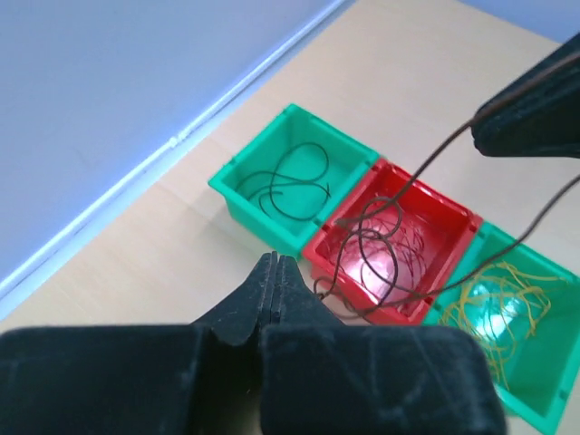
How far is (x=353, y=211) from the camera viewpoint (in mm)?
386

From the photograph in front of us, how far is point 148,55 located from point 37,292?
0.929 feet

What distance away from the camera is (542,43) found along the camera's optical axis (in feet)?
1.940

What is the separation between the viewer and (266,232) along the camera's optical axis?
0.370 metres

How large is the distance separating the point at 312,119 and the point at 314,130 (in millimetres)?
15

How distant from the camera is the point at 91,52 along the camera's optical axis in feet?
1.078

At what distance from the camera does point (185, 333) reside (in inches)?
1.39

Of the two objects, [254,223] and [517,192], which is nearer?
[254,223]

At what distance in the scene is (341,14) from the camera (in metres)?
0.615

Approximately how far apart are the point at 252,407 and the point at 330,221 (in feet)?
0.965

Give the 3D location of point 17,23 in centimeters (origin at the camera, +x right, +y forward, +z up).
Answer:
(-21.1, 27.0, 15.3)

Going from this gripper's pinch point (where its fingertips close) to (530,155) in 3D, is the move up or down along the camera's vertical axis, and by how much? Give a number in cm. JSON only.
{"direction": "up", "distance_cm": 3.7}

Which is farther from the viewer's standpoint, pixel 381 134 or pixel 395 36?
pixel 395 36

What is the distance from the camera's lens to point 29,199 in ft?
1.175

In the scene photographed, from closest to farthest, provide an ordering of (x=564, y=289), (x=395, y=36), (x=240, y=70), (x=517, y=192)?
(x=564, y=289), (x=517, y=192), (x=240, y=70), (x=395, y=36)

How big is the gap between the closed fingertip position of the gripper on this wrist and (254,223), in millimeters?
229

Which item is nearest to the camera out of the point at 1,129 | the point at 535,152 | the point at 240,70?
the point at 535,152

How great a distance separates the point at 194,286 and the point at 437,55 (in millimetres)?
517

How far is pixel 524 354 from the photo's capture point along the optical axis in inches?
14.21

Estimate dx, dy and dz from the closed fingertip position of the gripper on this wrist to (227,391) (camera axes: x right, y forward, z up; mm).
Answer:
(-4, -96, -10)

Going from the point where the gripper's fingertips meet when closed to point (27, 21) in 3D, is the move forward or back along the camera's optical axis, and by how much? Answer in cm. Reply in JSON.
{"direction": "forward", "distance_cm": 12.5}

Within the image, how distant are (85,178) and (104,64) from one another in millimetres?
131

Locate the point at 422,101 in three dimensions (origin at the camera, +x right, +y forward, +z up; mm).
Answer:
(194, 524, 181)

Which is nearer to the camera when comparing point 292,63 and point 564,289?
point 564,289

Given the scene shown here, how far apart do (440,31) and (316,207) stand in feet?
1.363

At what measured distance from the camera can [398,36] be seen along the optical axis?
59.0 centimetres

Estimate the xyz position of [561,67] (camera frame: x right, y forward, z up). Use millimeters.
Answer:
(77, 100, 44)
